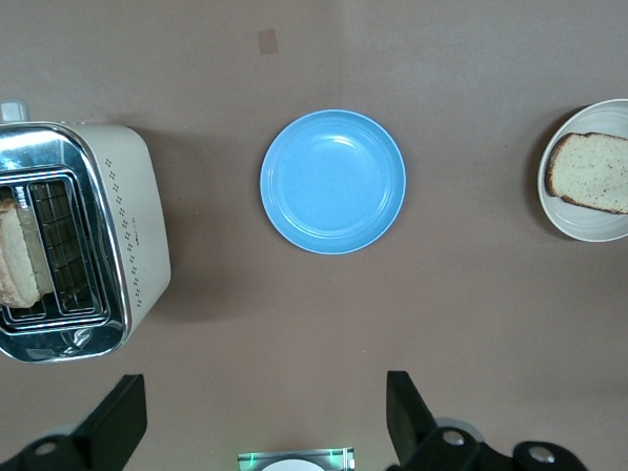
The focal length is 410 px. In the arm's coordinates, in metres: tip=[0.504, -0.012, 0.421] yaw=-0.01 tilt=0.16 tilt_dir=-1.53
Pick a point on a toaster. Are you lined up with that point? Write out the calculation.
Toaster: at (84, 178)
Going straight down, the gripper lands at: (284, 198)
Offset right in the image ≈ -0.188 m
Offset up in the image ≈ 0.056 m
Image right, in the arm's axes = (cos(yaw), sin(yaw)) = (cos(-0.01), sin(-0.01)) = (1.000, -0.010)
Image up, in the arm's axes = (-sin(yaw), cos(yaw)) = (0.010, 1.000)
Move = offset right × image right + offset up × image up = -0.188 × (1.000, -0.010) + 0.056 × (0.010, 1.000) = (-0.187, 0.058) m
Goal = tip + move = (0.504, -0.012) + (-0.187, 0.058) = (0.317, 0.046) m
Length of the move = √((-0.187)² + 0.058²) = 0.196 m
Lined up (within 0.02 m)? 0.196 ≥ 0.02, so no
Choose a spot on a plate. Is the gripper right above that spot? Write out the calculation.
Plate: at (331, 170)
Going straight down, the gripper lands at: (284, 198)
Offset right in the image ≈ 0.067 m
Offset up in the image ≈ 0.038 m
Image right, in the arm's axes = (cos(yaw), sin(yaw)) = (cos(-0.01), sin(-0.01)) = (1.000, -0.010)
Image up, in the arm's axes = (-sin(yaw), cos(yaw)) = (0.010, 1.000)
Move = offset right × image right + offset up × image up = 0.067 × (1.000, -0.010) + 0.038 × (0.010, 1.000) = (0.067, 0.037) m
Goal = tip + move = (0.504, -0.012) + (0.067, 0.037) = (0.571, 0.025) m
Length of the move = √(0.067² + 0.037²) = 0.077 m
Lined up (within 0.02 m)? 0.077 ≥ 0.02, so no
